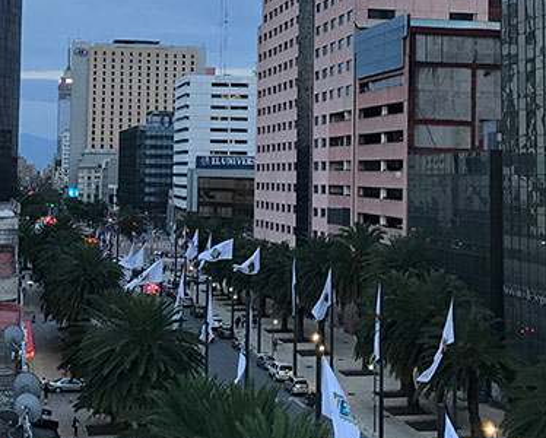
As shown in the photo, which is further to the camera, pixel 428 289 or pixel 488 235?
pixel 488 235

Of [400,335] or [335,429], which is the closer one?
[335,429]

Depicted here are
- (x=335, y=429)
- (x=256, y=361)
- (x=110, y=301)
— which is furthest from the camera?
(x=256, y=361)

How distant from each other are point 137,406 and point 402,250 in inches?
1443

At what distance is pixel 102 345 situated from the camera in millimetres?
43430

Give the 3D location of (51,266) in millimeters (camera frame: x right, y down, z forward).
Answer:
(-19423, 4168, 76232)

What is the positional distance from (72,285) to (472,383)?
103 ft

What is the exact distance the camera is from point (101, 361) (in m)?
43.2

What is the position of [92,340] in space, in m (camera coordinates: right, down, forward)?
(-9.04, 6.12, 43.45)

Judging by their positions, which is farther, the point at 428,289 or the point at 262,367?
the point at 262,367

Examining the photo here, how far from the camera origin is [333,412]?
92.3 ft

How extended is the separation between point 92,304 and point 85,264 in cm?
451

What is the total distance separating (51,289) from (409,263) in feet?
96.5

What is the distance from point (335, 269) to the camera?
77.2 meters

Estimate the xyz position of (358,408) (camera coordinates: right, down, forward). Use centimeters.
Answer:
(605, 1341, 6189)

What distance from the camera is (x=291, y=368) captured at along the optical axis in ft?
230

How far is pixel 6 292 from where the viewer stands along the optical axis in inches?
2109

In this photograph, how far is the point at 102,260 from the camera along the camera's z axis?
227ft

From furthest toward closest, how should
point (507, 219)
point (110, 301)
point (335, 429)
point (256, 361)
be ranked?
point (256, 361) → point (507, 219) → point (110, 301) → point (335, 429)

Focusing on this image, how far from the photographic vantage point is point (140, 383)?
42949 mm

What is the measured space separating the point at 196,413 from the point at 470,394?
30717mm

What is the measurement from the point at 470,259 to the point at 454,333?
20.1 meters

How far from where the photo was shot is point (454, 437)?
21797mm
